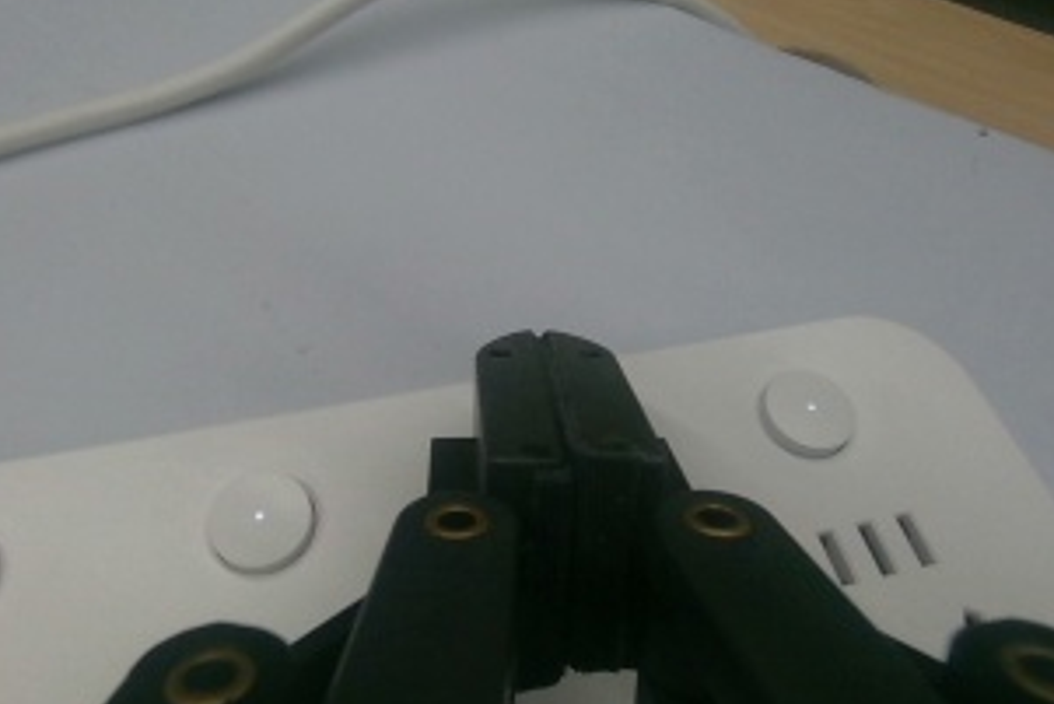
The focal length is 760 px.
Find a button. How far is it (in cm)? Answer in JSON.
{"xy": [807, 411], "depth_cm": 11.7}
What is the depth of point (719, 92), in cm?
21.1
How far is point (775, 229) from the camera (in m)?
0.184
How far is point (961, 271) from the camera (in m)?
0.179
